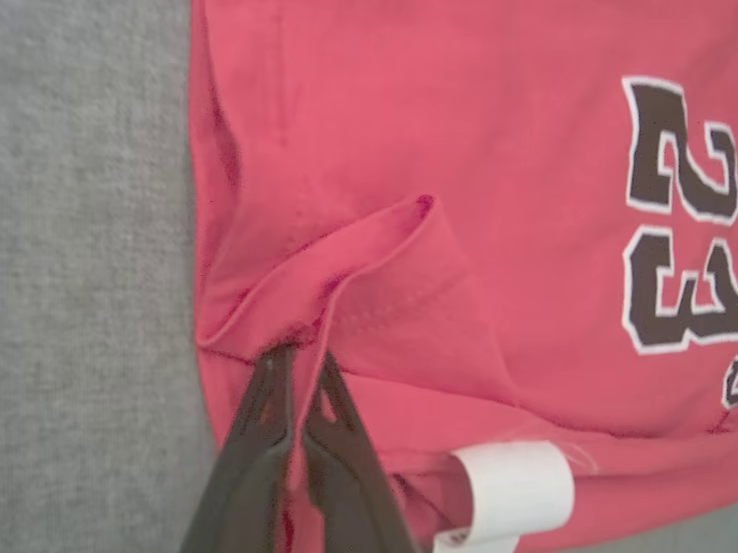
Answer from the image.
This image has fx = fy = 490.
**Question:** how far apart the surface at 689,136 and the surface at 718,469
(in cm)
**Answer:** 13 centimeters

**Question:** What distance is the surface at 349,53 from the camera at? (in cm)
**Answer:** 12 centimeters

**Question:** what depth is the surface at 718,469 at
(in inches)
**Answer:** 8 inches

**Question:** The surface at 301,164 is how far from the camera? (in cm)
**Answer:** 10 centimeters

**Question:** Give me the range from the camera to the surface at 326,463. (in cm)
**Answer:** 7 centimeters

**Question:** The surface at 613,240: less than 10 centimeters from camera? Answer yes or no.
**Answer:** no

